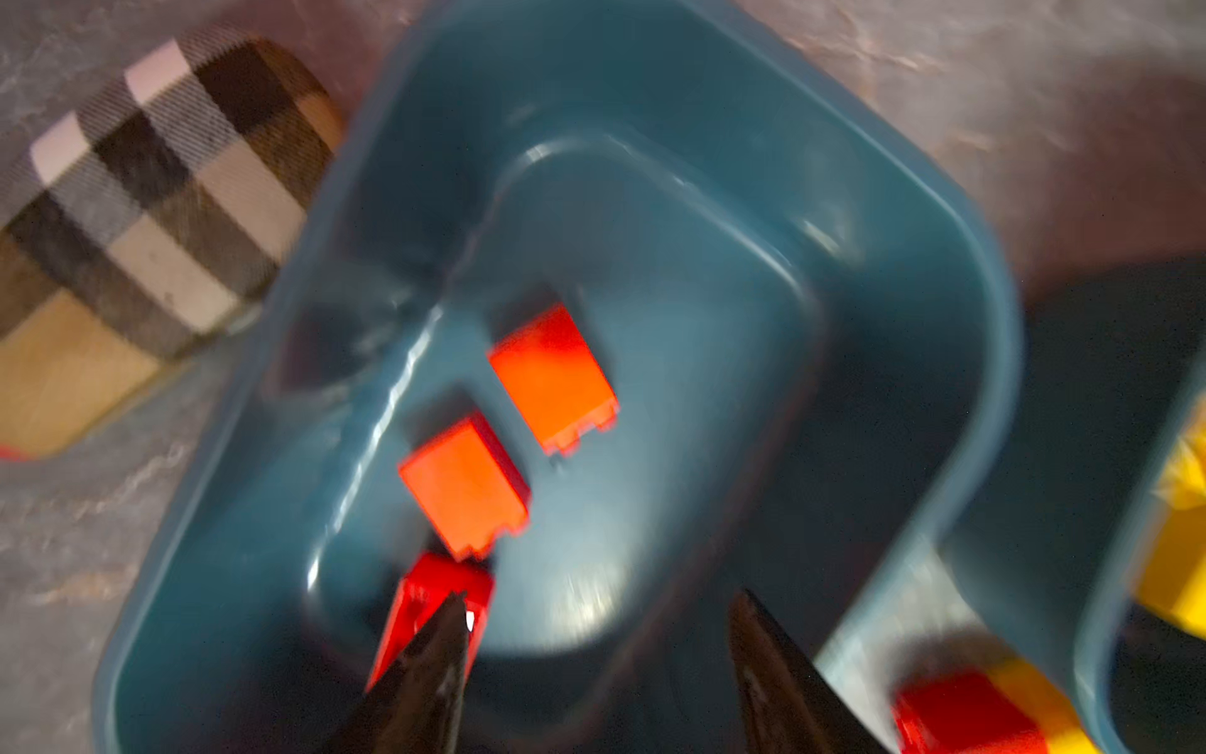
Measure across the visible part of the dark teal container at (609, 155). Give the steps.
Actual size ≈ 16.2 cm
Opposite edges: (266, 308), (879, 600)
Size in pixels = √((879 − 266)² + (600 − 308)²) = 679 px
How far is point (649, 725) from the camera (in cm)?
15.4
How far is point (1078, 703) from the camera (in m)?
0.120
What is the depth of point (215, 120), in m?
0.113
